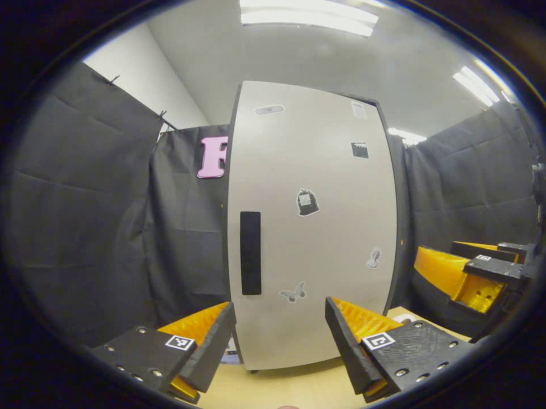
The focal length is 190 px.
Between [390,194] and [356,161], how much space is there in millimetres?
132

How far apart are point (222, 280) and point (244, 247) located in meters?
0.738

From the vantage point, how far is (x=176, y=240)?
0.948 meters

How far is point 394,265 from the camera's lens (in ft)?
1.204

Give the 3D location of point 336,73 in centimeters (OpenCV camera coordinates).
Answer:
(75.2, -179.9, 154.4)

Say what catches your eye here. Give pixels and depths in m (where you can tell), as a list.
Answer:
- bench (288, 386)
- cabinet door (311, 226): 0.367 m

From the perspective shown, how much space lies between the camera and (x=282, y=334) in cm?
33.3

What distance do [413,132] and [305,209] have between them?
331.3cm

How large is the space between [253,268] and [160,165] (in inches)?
43.57

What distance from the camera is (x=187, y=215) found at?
100.3cm

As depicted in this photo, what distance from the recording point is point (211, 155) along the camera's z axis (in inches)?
44.32

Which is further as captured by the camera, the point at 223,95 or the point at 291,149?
the point at 223,95

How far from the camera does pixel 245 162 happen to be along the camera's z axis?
0.377 meters

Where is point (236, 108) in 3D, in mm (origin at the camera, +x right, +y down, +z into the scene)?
(-92, -274, 394)

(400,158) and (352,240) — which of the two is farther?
(400,158)

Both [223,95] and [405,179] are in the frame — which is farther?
[223,95]

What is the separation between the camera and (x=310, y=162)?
385 mm

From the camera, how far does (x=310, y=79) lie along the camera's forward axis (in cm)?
176.4
